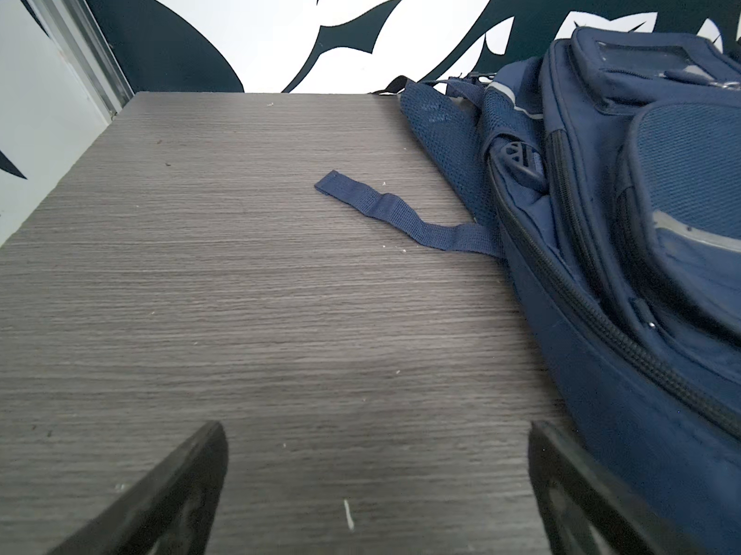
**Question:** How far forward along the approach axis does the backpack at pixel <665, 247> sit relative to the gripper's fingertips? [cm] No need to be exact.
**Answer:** 6 centimetres

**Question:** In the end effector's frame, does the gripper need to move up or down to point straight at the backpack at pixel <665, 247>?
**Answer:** Up

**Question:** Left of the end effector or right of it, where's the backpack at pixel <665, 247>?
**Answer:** Right

